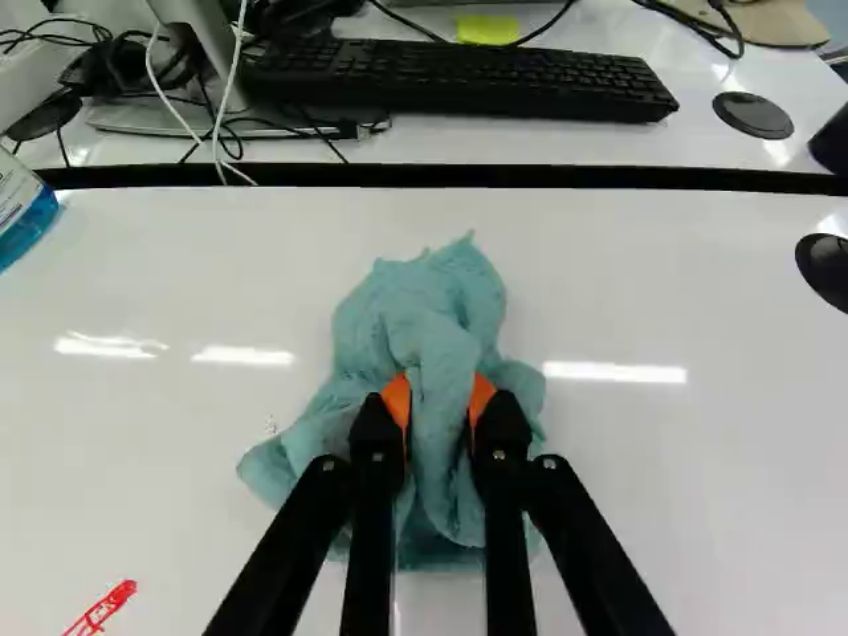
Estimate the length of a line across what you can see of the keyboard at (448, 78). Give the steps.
Physical size ≈ 42.7 cm
Endpoints: (244, 69), (665, 88)
Size in pixels = √((665 - 244)² + (88 - 69)²) = 421 px
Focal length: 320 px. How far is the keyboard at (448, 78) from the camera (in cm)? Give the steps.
Distance = focal length × physical size / size in pixels = 320 × 42.7 / 421 = 32.5 cm
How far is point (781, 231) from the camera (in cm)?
27.0
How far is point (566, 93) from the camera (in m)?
0.31
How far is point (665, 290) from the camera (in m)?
0.24
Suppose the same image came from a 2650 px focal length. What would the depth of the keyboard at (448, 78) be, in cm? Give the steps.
Distance = focal length × physical size / size in pixels = 2650 × 42.7 / 421 = 268.8 cm
